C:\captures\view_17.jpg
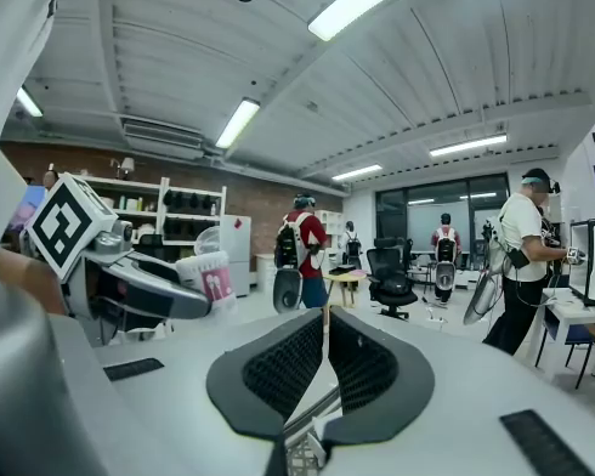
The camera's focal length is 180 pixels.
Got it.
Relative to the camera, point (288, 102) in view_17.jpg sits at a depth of 2.05 metres.
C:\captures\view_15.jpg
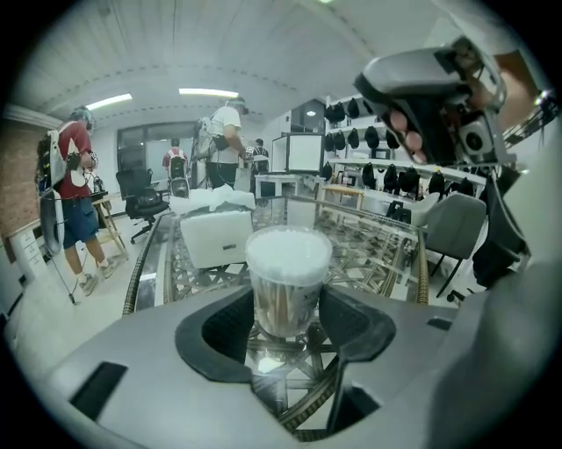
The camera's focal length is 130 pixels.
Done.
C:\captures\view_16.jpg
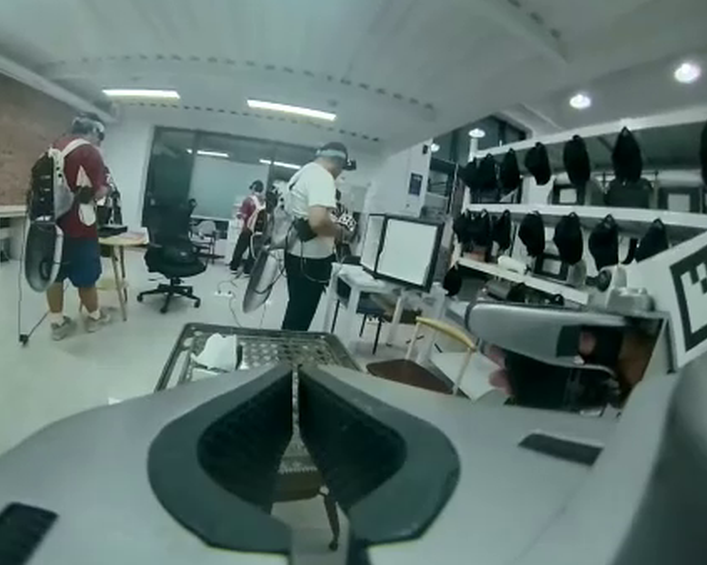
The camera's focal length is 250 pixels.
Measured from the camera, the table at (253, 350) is 0.85 metres away.
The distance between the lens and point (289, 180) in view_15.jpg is 1.45 metres.
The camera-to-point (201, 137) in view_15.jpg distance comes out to 0.95 metres.
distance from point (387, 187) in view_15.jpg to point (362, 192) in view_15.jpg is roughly 0.45 metres
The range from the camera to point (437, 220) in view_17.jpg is 3.75 metres.
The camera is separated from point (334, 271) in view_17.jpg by 2.34 metres.
